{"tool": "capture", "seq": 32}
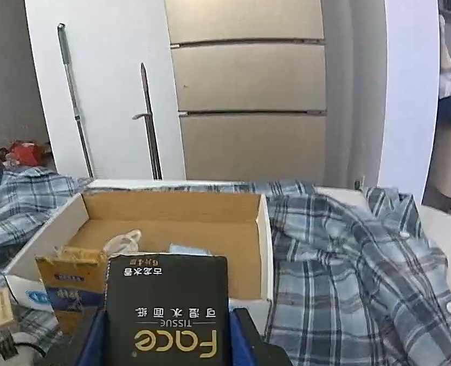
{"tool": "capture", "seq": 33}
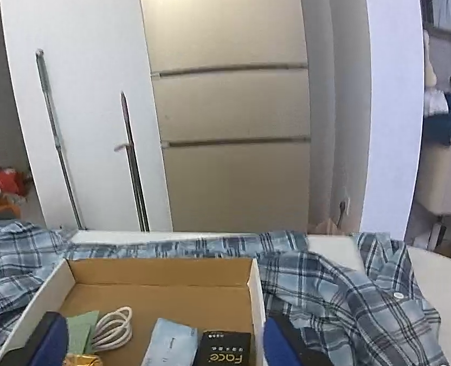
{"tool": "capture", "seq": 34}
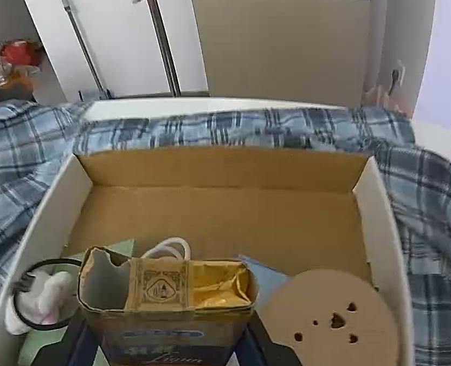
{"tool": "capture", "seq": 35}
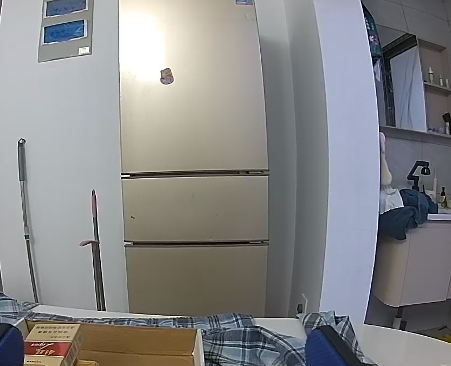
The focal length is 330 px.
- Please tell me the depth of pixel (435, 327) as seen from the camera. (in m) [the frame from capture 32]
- 0.2 metres
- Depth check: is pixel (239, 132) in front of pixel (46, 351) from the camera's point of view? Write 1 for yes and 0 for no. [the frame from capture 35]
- 0
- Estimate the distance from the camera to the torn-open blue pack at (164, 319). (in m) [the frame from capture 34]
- 0.1 metres
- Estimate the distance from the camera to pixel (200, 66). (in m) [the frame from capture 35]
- 1.2 metres
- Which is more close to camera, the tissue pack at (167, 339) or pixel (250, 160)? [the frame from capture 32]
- the tissue pack at (167, 339)
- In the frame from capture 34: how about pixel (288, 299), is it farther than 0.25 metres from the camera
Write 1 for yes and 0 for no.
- 0
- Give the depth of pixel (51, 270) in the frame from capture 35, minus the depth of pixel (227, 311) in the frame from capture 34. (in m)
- 1.5 metres
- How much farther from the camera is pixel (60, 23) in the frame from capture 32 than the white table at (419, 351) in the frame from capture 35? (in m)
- 1.1 metres
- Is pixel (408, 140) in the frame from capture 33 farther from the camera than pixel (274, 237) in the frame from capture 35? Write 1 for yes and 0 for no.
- 0
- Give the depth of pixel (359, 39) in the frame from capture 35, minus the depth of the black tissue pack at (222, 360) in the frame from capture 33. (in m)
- 1.0 metres
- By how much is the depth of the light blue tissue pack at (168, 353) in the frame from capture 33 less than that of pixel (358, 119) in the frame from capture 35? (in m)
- 1.0 metres
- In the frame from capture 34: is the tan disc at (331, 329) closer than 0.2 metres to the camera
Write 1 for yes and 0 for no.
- 1
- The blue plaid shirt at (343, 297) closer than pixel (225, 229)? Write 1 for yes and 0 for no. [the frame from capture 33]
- 1
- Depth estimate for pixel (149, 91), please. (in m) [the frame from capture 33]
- 1.6 metres
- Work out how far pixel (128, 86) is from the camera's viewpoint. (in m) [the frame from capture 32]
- 1.6 metres
